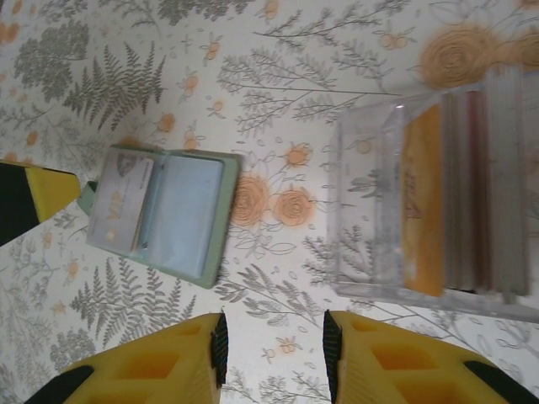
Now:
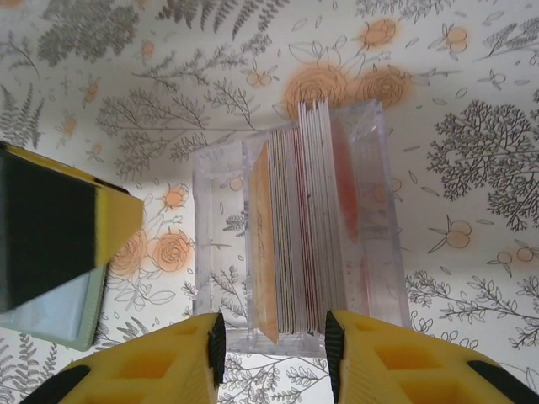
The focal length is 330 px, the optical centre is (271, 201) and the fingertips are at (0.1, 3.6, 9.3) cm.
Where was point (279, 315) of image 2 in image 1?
[443, 271]
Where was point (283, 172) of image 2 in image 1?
[456, 137]
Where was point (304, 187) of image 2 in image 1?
[482, 152]
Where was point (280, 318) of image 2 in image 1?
[445, 274]
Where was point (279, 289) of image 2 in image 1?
[446, 247]
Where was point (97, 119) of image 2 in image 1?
[218, 76]
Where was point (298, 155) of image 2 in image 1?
[473, 120]
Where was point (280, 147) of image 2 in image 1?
[454, 111]
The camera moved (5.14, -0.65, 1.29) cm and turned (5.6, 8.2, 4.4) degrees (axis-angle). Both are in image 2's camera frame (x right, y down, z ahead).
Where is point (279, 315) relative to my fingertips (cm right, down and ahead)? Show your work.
In image 1: (443, 271)
Lens distortion: small
Corrected for the turn = (443, 271) rotated by (-5.6, -8.2, -4.4) degrees = (396, 289)
Shift in x = 396 - 279 = 117 px
Pixels from centre = 396 - 271 = 125 px
Depth = (focal length * move right - pixels from centre * move ahead) / shift = (330 * 5.14 - 125 * 1.29) / 117 = (1696.2 - 161.25) / 117 = 1534.95 / 117 = 13.1 cm
Right of the camera = (x - centre x) * depth / focal length = (279 - 271) * 13.1 / 330 = 0.3 cm
Down from the camera = (y - centre y) * depth / focal length = (315 - 201) * 13.1 / 330 = 4.5 cm
Offset = (right, down, depth) - fingertips = (0.3, 4.5, 13.1) - (0.1, 3.6, 9.3) = (0.2, 0.9, 3.8) cm
If I closed now, would that point be between the fingertips? no
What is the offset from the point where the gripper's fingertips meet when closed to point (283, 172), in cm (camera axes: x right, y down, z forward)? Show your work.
In image 1: (456, 137)
Lens distortion: small
Corrected for the turn = (456, 137) rotated by (-5.6, -8.2, -4.4) degrees = (392, 162)
Shift in x = 392 - 283 = 109 px
Pixels from centre = 392 - 271 = 121 px
Depth = (focal length * move right - pixels from centre * move ahead) / shift = (330 * 5.14 - 121 * 1.29) / 109 = (1696.2 - 156.09) / 109 = 1540.11 / 109 = 14.1 cm
Right of the camera = (x - centre x) * depth / focal length = (283 - 271) * 14.1 / 330 = 0.5 cm
Down from the camera = (y - centre y) * depth / focal length = (172 - 201) * 14.1 / 330 = -1.2 cm
Offset = (right, down, depth) - fingertips = (0.5, -1.2, 14.1) - (0.1, 3.6, 9.3) = (0.4, -4.8, 4.8) cm
If I closed now, would that point be between the fingertips? no
